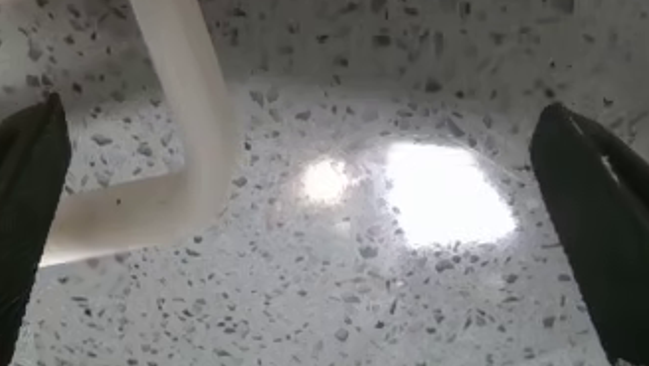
Operator: does the camera sit more than 40 cm from pixel column 28, row 62
Reply YES or NO.
Robot: NO
Operator: does the camera sit more than 11 cm from pixel column 539, row 80
Reply YES or NO.
Robot: YES
Operator: does the camera sit more than 5 cm from pixel column 181, row 42
Reply YES or NO.
Robot: YES
